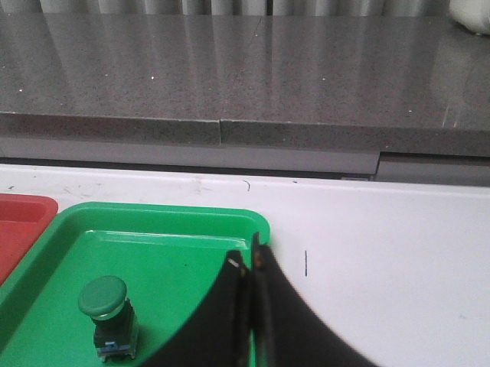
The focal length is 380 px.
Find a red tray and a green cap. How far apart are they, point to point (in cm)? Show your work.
Red tray: at (26, 214), depth ≈ 49.0 cm
Green cap: at (101, 300), depth ≈ 30.0 cm
Gap across the image ≈ 17.3 cm
Depth gap = 49.0 - 30.0 = 19.0 cm
Distance = √(gap across the image² + depth gap²) = √(17.3² + 19.0²) = 25.7 cm
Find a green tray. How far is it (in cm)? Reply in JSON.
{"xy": [167, 250], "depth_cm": 44.7}
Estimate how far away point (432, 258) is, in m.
0.431
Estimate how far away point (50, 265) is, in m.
0.420
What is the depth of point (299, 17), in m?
0.973
